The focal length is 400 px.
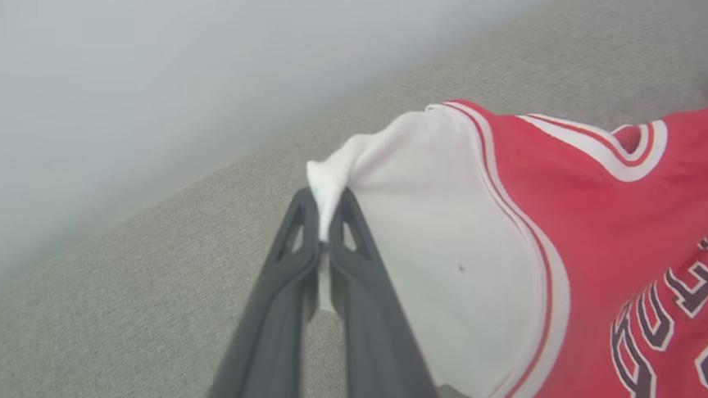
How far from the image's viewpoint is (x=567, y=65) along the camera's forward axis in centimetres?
39.7

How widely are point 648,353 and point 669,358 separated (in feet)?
0.03

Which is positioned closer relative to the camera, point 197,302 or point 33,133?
point 197,302

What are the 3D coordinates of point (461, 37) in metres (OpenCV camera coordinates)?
(0.173, -0.260, 0.627)

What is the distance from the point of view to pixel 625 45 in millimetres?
403

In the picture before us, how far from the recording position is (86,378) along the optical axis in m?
0.28

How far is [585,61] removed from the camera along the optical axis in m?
0.40

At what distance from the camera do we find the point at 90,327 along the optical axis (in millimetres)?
301

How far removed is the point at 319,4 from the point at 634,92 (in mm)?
355

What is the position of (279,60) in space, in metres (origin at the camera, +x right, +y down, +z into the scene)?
(-0.096, -0.181, 0.506)

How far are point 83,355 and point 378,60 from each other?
49.2 centimetres

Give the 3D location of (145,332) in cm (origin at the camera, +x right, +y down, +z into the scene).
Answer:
(-15.1, 9.7, 29.1)

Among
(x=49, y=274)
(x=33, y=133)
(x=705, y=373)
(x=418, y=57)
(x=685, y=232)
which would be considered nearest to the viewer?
(x=705, y=373)

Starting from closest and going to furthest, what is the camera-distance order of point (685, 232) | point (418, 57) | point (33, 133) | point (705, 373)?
point (705, 373), point (685, 232), point (33, 133), point (418, 57)

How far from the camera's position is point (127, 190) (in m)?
0.52

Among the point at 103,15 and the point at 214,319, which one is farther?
the point at 103,15

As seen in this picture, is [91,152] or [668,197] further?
[91,152]

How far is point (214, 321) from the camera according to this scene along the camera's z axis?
0.29m

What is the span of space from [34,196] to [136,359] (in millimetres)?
326

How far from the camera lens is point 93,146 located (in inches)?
18.31

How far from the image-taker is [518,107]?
36.9cm

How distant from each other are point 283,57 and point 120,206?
0.30 m

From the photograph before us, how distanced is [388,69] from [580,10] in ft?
0.85
